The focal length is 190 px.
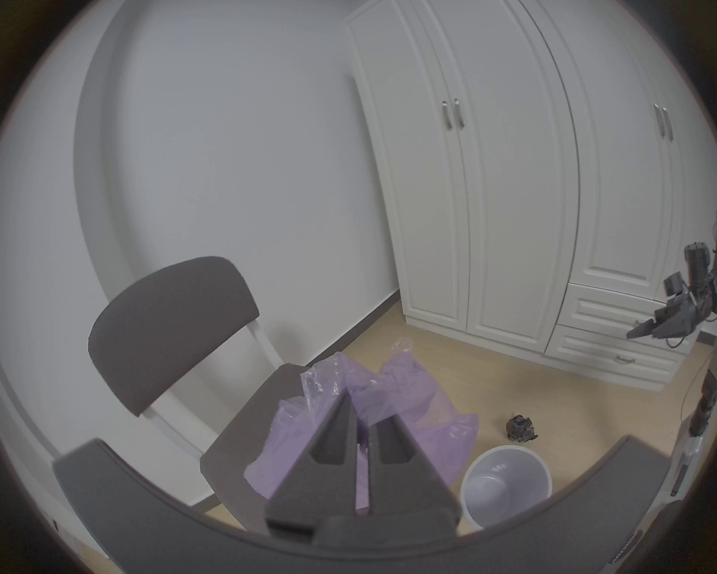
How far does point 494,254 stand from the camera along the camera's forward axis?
0.654m

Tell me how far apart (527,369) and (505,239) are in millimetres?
618

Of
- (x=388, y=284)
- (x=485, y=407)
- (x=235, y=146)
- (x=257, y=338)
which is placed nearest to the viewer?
(x=257, y=338)

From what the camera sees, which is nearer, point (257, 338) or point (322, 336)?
point (257, 338)

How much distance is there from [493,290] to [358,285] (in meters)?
0.710

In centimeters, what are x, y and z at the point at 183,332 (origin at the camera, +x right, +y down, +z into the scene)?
(-35.4, 8.9, 30.5)

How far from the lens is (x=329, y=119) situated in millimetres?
794

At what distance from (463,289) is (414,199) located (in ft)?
1.518

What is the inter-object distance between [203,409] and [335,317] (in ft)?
2.573

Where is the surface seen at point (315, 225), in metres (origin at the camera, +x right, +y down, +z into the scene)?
(-0.202, -0.297, 0.880)

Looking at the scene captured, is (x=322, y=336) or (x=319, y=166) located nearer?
(x=319, y=166)

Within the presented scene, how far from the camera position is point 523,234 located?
543mm

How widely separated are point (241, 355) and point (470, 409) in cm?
97.3

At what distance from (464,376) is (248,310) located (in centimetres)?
90.9

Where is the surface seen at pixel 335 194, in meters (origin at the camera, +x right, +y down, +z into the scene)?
(-0.116, -0.473, 0.921)

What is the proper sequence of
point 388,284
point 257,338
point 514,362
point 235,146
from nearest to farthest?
point 257,338 < point 235,146 < point 514,362 < point 388,284

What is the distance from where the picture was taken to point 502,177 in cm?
50.6

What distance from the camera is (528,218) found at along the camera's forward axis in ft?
1.661

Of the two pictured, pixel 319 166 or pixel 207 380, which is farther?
pixel 319 166

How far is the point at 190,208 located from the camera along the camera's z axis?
511 mm

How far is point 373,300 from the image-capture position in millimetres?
1261

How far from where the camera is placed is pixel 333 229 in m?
0.954

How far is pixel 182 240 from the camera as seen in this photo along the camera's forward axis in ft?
1.681
